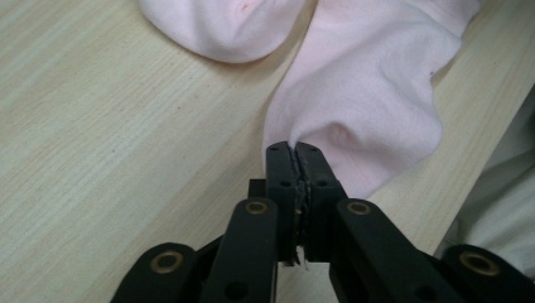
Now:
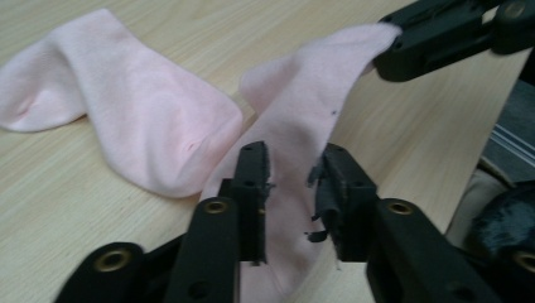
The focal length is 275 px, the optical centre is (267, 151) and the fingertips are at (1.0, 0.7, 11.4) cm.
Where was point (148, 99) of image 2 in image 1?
out of view
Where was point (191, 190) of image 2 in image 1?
[251, 54]
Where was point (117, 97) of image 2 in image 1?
out of view
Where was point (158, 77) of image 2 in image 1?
out of view
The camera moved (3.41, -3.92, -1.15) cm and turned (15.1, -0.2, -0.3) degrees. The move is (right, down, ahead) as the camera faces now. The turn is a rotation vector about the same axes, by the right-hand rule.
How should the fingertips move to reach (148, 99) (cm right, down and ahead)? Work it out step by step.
In image 1: out of view, so can't triangulate
Depth by eye ≈ 17.2 cm
Right of the camera = (x - centre x) × depth / focal length = (148 - 267) × 17.2 / 275 = -7.4 cm
Down from the camera = (y - centre y) × depth / focal length = (99 - 151) × 17.2 / 275 = -3.3 cm
Offset = (right, down, depth) - fingertips = (-7.4, -3.3, 17.2) - (1.0, 0.7, 11.4) = (-8.4, -4.0, 5.8) cm
Would closing now pinch that exact spot? no
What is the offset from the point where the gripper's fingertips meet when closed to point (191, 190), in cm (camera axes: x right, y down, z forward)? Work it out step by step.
In image 1: (251, 54)
Lens distortion: small
With the camera's turn undone = (251, 54) rotated by (-15.1, 0.2, 0.3) degrees = (253, 130)
Shift in x = 253 - 191 = 62 px
Pixels from centre = 253 - 267 = -14 px
Depth = (focal length × move right - pixels from centre × move ahead) / shift = (275 × 3.41 - (-14) × (-1.15)) / 62 = (937.75 - 16.1) / 62 = 921.65 / 62 = 14.9 cm
Right of the camera = (x - centre x) × depth / focal length = (191 - 267) × 14.9 / 275 = -4.1 cm
Down from the camera = (y - centre y) × depth / focal length = (190 - 151) × 14.9 / 275 = 2.1 cm
Offset = (right, down, depth) - fingertips = (-4.1, 2.1, 14.9) - (1.0, 0.7, 11.4) = (-5.1, 1.4, 3.5) cm
Would closing now pinch that exact spot? no
